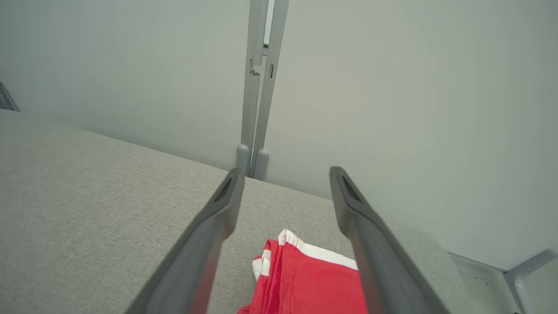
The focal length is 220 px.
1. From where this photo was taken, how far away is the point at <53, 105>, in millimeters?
~751 millimeters
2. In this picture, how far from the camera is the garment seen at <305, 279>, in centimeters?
~21.8 centimeters
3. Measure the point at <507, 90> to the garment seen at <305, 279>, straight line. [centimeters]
~60.1 centimeters
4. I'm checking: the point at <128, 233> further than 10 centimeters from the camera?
yes
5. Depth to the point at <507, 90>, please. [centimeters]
~45.6 centimeters
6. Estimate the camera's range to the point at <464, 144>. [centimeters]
~54.7 centimeters
